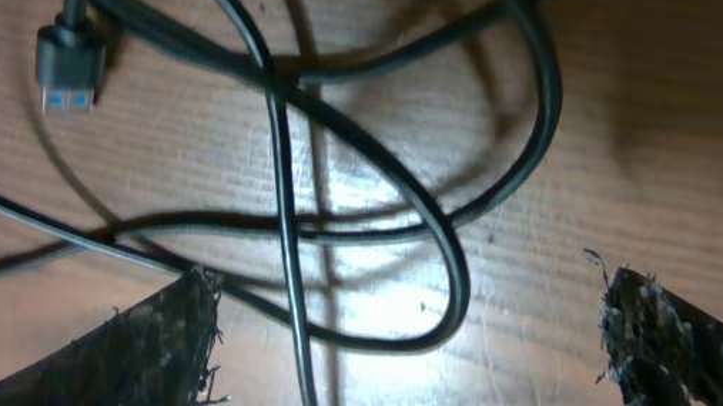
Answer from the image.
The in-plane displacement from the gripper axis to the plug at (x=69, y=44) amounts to 8.7 cm to the left and 4.6 cm up.
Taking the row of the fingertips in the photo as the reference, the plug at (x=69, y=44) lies above it.
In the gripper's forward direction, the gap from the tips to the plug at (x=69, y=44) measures 4.8 cm.
